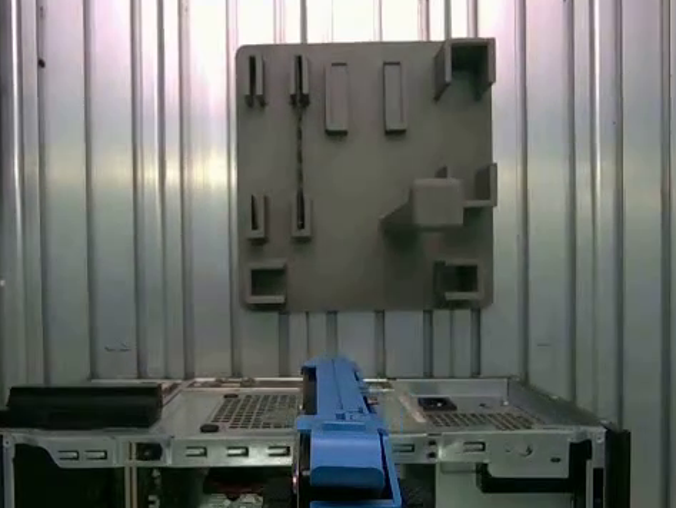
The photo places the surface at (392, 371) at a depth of 47 cm.
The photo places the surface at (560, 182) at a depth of 48 cm.
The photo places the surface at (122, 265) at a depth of 47 cm.
